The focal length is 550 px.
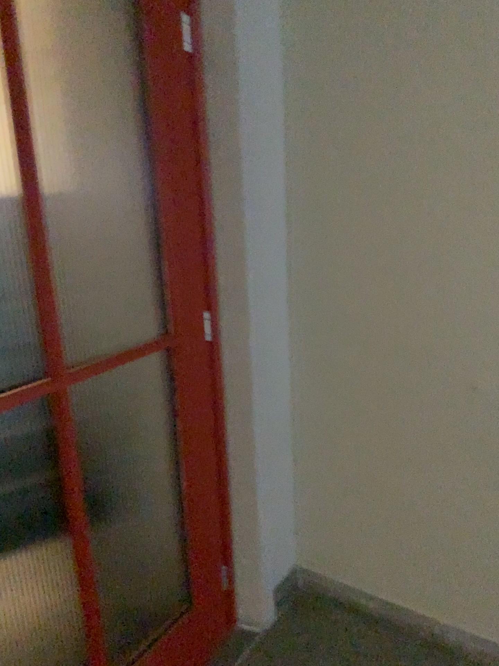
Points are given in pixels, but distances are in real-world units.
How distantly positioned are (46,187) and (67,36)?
0.44 metres

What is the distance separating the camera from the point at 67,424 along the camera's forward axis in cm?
122

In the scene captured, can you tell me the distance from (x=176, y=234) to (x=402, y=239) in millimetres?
662

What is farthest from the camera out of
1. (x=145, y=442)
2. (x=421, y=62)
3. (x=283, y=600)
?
(x=283, y=600)

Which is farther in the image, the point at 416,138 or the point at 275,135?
the point at 275,135

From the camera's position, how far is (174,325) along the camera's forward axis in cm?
152

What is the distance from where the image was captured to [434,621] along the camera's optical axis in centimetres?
184

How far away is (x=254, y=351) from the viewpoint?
1.77 m

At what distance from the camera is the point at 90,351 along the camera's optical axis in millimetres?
1773

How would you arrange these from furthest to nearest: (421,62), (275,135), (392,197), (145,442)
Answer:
(145,442) > (275,135) > (392,197) > (421,62)

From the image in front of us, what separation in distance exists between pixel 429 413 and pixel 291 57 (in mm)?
1165

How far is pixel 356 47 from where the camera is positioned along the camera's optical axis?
1562 mm

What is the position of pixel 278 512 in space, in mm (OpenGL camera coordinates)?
(106, -669, -1971)

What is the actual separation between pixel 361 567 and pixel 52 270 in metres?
1.46

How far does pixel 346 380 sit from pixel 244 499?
1.70ft

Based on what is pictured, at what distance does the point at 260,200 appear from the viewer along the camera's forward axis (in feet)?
5.57

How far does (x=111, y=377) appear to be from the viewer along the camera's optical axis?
184 cm

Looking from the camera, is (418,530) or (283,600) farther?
(283,600)

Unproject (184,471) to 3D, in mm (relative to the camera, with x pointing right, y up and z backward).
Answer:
(-187, -425, -1610)

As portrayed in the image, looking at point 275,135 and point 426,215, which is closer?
point 426,215

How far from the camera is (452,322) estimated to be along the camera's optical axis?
1586 mm

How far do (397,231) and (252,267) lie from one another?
0.45m

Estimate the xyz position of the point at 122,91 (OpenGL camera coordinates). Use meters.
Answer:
(-0.37, 0.68, -1.59)
